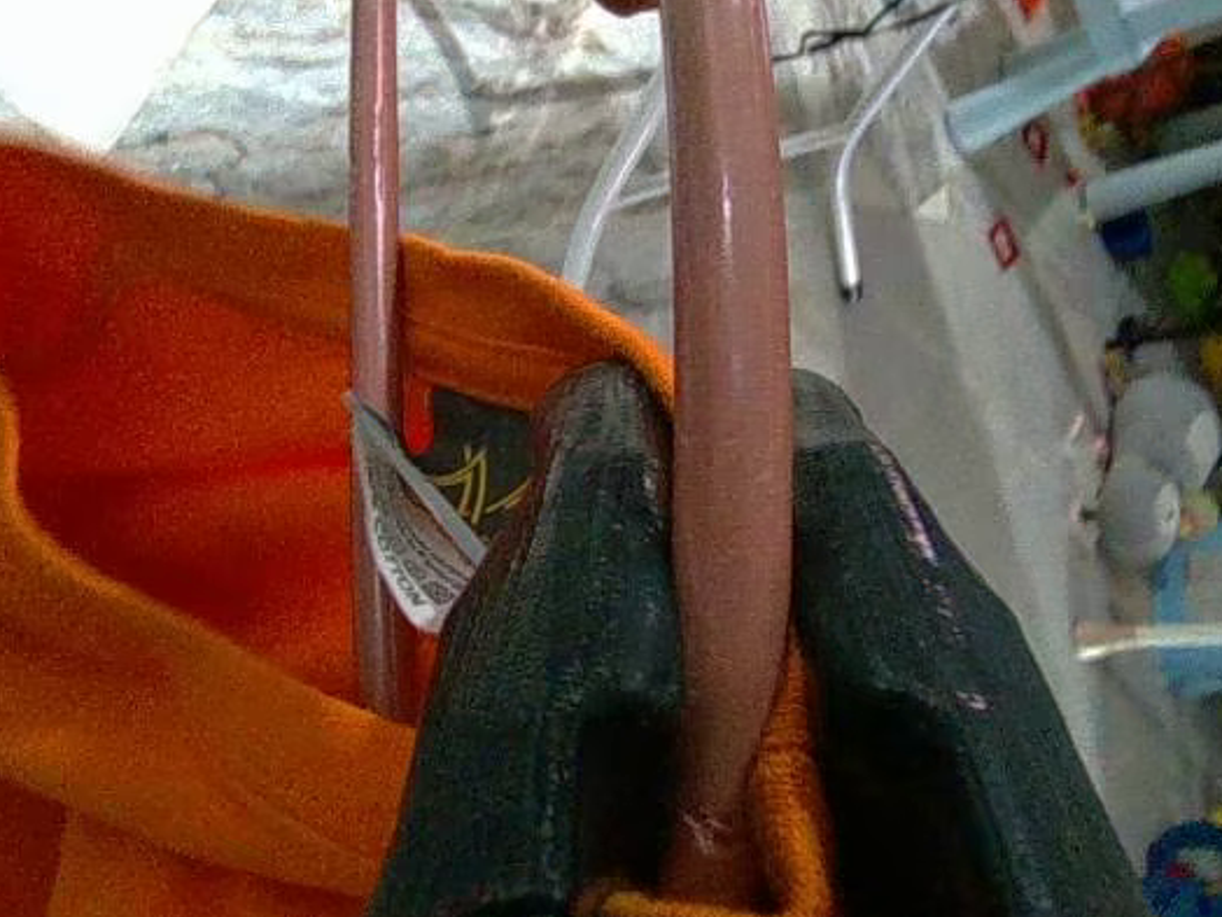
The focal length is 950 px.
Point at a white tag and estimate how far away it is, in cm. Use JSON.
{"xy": [416, 535], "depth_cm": 11.2}
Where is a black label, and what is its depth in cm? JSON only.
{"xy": [467, 449], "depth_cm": 12.1}
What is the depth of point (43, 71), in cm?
71.6
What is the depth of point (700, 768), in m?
0.062
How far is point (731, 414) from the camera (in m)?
0.066
